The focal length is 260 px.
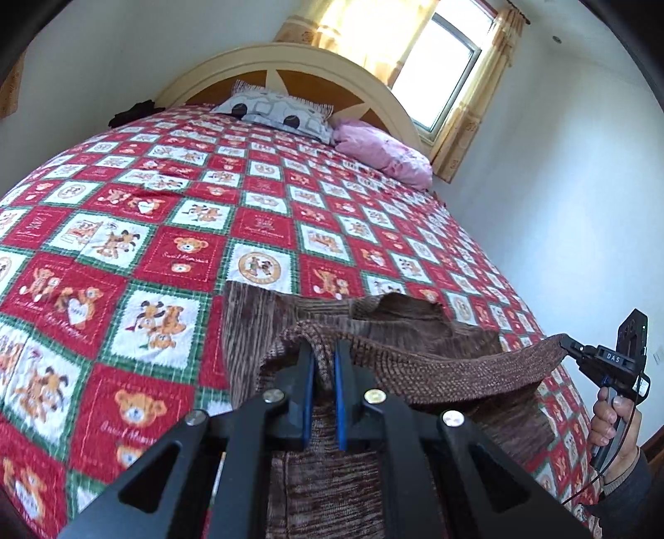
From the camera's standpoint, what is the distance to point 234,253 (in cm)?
29.0

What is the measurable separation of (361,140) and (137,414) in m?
1.31

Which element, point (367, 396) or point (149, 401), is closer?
point (367, 396)

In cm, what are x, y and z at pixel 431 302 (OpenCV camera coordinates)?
(16.3, 3.1, 36.0)

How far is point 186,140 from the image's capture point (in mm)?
548

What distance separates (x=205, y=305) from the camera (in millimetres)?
221

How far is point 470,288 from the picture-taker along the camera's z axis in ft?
1.77

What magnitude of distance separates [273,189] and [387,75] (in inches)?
55.26

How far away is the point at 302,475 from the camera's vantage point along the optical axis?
0.14 metres

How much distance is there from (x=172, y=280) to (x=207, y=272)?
1.59 inches

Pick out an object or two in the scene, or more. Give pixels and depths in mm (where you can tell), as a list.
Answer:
- pink pillow (382, 153): 1137 mm
- brown knit sweater (415, 365)
- patterned grey pillow (278, 111): 1026 mm
- cream headboard (290, 66): 1058 mm

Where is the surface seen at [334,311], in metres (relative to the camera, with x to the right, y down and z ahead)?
(0.011, 0.031, 0.268)

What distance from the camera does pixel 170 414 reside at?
0.14 metres

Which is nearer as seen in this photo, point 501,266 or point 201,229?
point 201,229

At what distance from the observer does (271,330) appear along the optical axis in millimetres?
212

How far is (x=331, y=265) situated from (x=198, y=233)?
184 millimetres

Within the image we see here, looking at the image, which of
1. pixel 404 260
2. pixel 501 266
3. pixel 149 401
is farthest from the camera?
pixel 501 266

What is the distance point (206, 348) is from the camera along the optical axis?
19.2 cm
